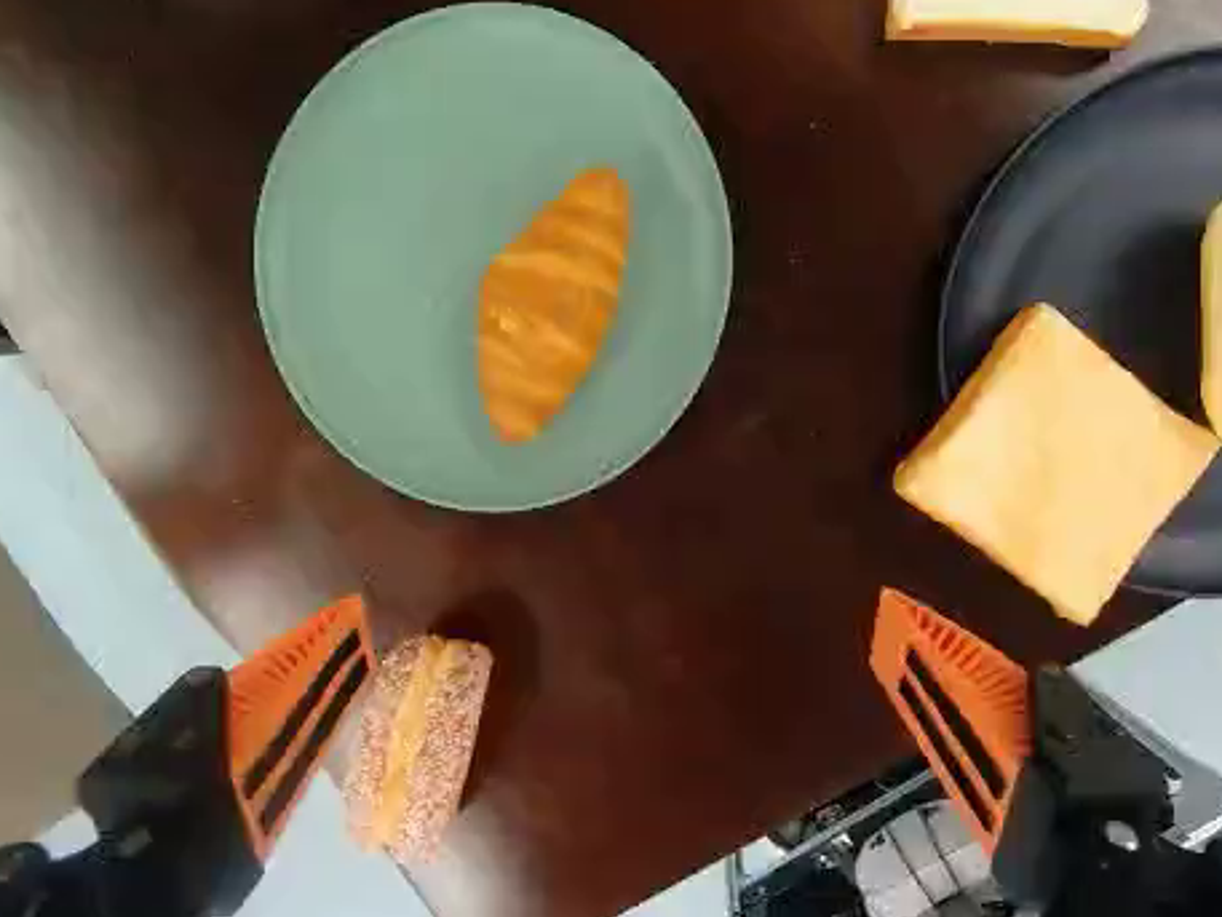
Sorting the image centre and the sandwich-like roll by x ascending, which comes first, the object or the centre?
=> The object
Looking at this photo directly, which side of the picture is the green plate at (x=338, y=260) on, right or left?
=> Left
If you read the photo like a line of English text, does the sandwich-like roll come before or after the middle?
=> Before
Which is safer from a crop that removes the bottom part of the photo, the croissant or the sandwich-like roll?
=> The croissant
To centre the black plate at (x=1038, y=217) in a zoomed-in view, which direction should the view window pan, right or left?
=> Right
